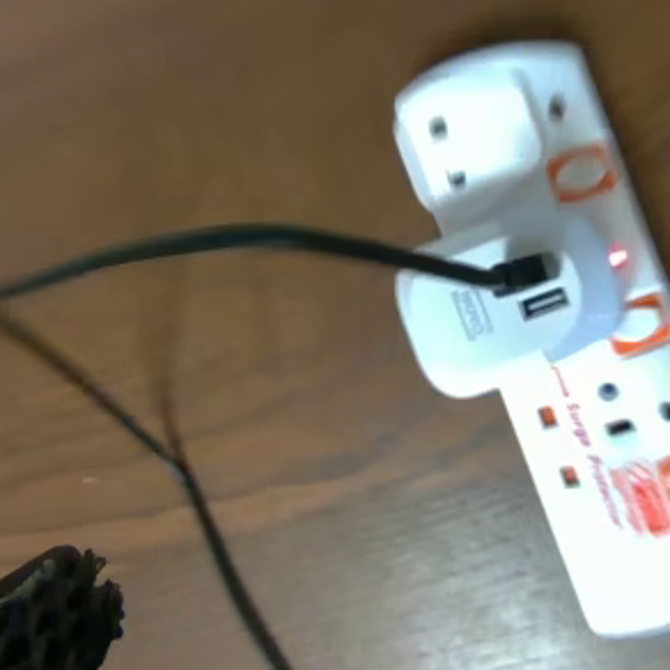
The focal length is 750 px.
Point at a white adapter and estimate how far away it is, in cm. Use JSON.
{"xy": [574, 345], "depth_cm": 22.6}
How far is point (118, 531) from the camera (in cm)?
34.0
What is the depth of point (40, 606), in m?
0.082
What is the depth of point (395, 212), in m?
0.294
